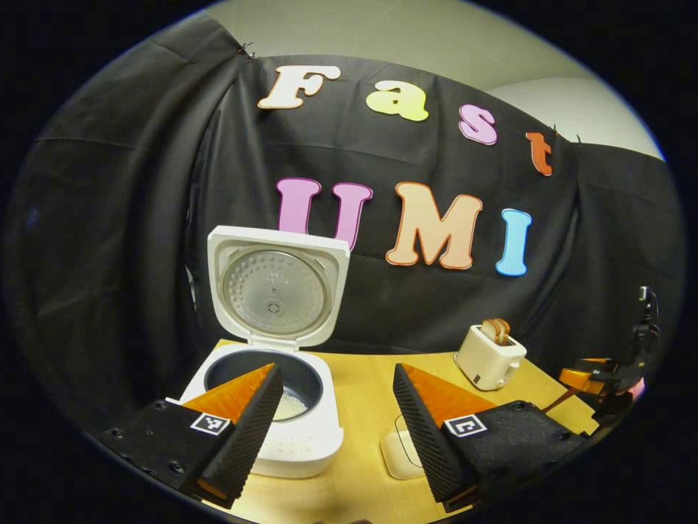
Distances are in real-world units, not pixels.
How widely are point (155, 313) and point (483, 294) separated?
112.8 cm

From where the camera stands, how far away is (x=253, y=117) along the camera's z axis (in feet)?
2.111

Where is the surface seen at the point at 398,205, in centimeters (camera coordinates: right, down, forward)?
(15.5, -20.1, 70.0)

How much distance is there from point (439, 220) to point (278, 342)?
62.1 cm

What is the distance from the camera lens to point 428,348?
809 mm

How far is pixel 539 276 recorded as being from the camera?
692mm

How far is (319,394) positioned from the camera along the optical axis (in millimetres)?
311

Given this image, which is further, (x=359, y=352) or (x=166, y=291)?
(x=359, y=352)

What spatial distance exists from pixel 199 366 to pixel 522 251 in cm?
133.8

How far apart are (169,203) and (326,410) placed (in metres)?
0.704

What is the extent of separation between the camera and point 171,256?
1.802 feet

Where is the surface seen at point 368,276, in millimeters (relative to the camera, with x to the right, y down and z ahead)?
(65, 55, 753)

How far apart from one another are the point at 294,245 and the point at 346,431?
428 mm

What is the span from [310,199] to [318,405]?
0.647m

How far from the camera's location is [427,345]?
809 mm

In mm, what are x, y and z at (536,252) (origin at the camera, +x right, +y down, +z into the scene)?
(731, -45, 688)

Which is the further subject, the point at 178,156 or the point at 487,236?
the point at 487,236

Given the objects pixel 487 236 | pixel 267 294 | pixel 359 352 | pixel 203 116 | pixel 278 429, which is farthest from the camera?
pixel 359 352

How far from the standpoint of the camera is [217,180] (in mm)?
611

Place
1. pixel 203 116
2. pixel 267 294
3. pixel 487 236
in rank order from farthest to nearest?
pixel 487 236 > pixel 203 116 > pixel 267 294

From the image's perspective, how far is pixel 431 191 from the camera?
690mm

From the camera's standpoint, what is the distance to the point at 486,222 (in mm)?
718

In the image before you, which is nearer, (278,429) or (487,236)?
(278,429)
